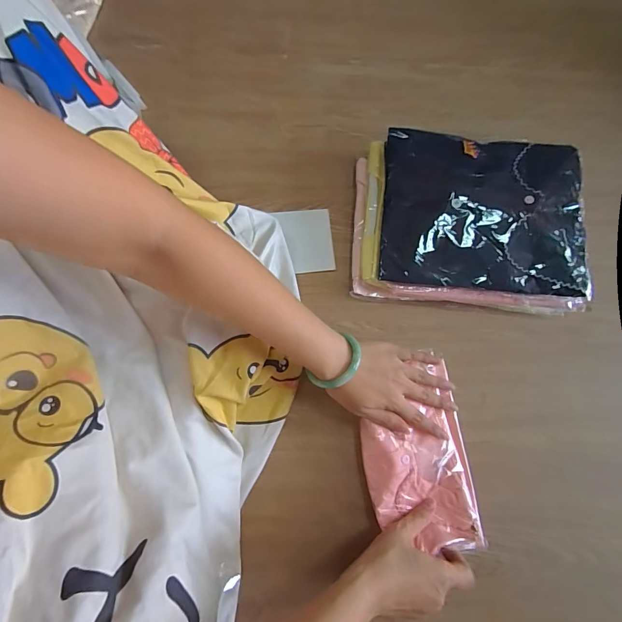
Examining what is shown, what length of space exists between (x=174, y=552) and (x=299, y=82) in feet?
2.222

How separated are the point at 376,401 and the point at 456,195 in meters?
0.291

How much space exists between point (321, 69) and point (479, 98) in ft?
0.887

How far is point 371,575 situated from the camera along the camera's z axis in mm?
353

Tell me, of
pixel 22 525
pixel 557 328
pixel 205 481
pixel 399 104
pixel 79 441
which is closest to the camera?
pixel 22 525

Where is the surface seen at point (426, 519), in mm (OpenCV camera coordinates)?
(132, 238, 422)

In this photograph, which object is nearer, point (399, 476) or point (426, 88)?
point (399, 476)

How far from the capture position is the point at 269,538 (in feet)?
1.446

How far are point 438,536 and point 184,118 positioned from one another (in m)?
0.693

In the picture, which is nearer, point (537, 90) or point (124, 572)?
point (124, 572)

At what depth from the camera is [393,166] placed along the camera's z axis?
0.505m

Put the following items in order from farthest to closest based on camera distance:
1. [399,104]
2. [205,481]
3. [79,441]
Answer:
[399,104] → [205,481] → [79,441]

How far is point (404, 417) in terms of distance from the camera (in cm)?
43.3

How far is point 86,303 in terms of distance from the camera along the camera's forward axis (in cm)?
40.3

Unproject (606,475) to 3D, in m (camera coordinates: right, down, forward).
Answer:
(0.371, 0.206, 0.464)

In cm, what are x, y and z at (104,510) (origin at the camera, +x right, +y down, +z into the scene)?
(-17.8, 17.2, 31.8)

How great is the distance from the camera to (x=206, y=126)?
60.3cm

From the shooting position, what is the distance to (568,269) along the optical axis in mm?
474

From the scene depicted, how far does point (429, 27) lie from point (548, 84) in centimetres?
22.8

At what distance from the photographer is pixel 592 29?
2.182 ft

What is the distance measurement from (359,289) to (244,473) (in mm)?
274

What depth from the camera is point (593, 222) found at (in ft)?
1.862

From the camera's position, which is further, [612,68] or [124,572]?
[612,68]
